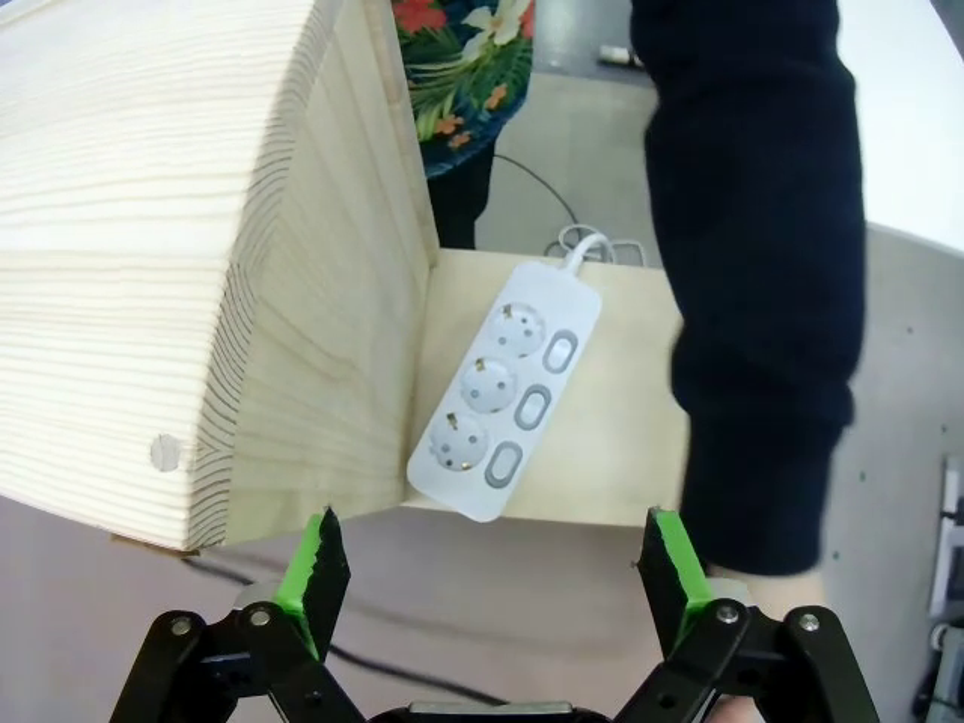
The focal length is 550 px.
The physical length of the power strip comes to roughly 189 mm.
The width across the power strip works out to 71 mm.
